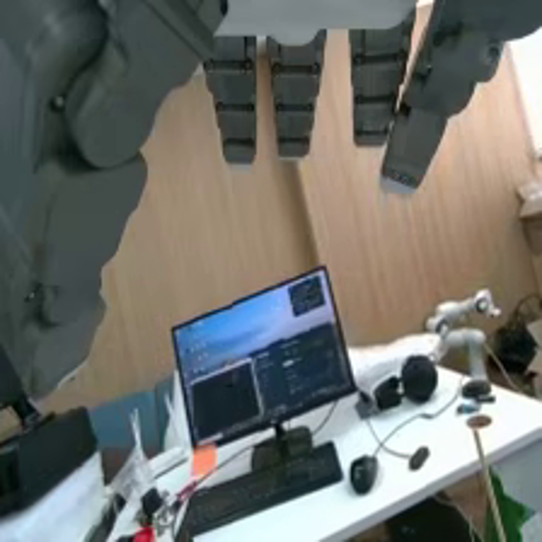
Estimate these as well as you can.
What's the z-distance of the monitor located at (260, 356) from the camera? About 1.077 m.
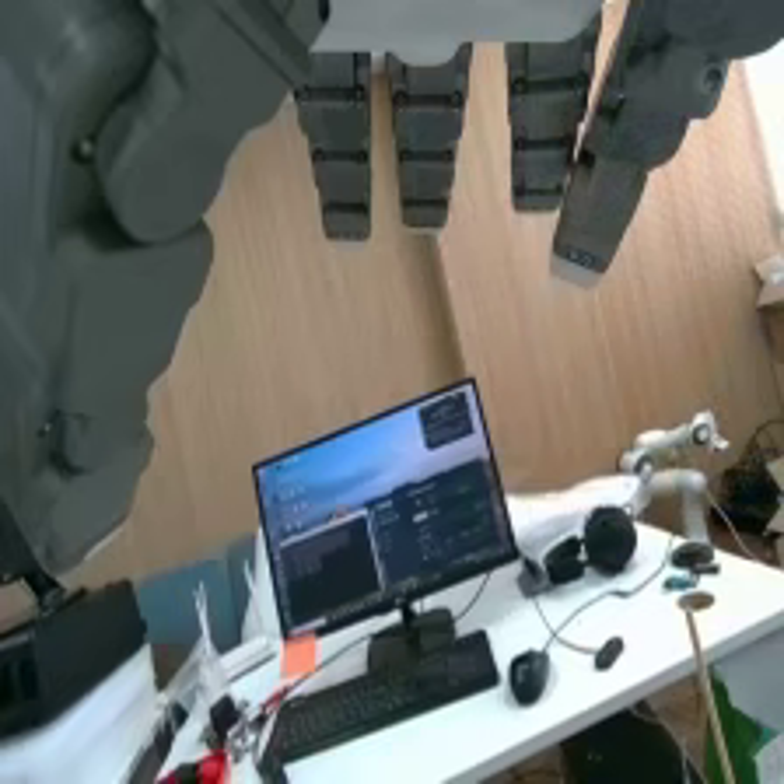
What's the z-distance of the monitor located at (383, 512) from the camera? About 1.079 m.
